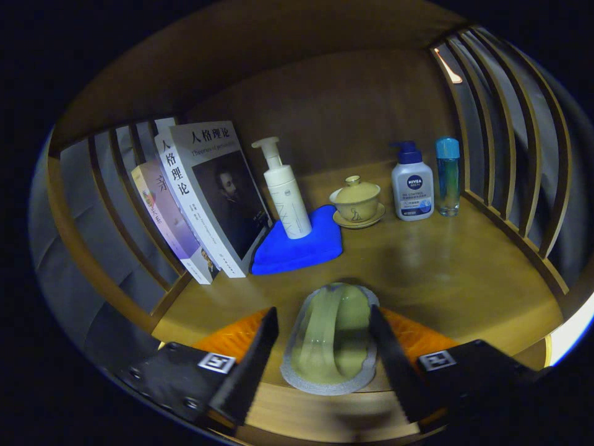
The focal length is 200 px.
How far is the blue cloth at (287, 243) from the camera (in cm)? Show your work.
Real size ≈ 13.0 cm
Endpoints: (256, 251), (340, 230)
Size in the image = √((340 − 256)² + (251 − 230)²) = 87 px
Distance = focal length × real size / size in the image = 200 × 13.0 / 87 = 29.9 cm
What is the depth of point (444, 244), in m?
0.239
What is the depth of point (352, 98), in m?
0.271
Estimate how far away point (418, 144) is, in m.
0.305
